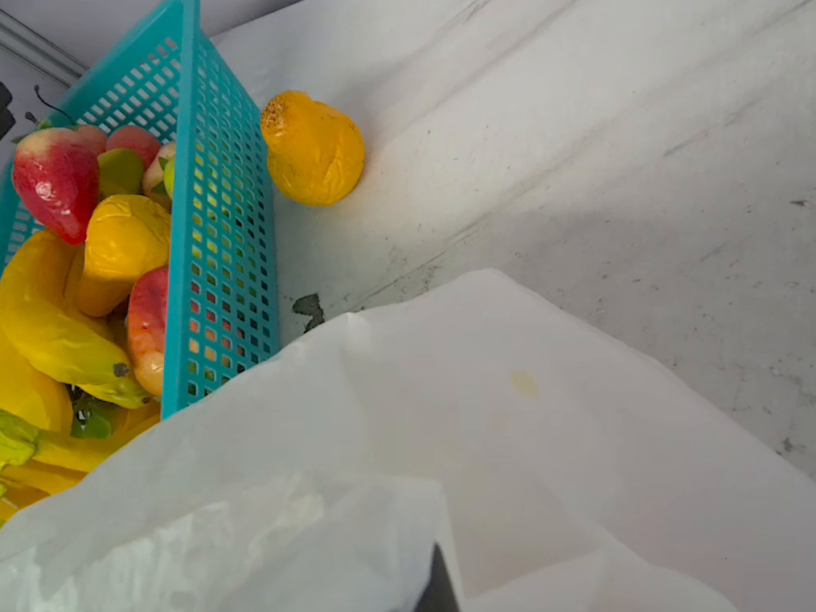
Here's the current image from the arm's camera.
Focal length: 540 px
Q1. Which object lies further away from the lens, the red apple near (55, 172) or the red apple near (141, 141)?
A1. I'd go with the red apple near (141, 141).

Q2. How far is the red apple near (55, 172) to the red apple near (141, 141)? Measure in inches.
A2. approx 3 inches

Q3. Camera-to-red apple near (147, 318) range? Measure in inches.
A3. Looks like 12 inches.

